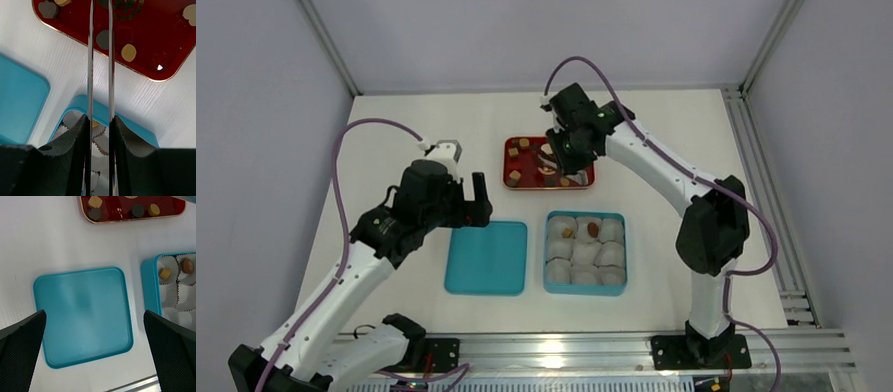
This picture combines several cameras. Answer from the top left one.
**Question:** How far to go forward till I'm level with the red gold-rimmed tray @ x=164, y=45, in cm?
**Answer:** Roughly 14.0 centimetres.

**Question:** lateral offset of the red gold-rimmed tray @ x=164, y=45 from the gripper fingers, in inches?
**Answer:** Right by 3.8 inches.

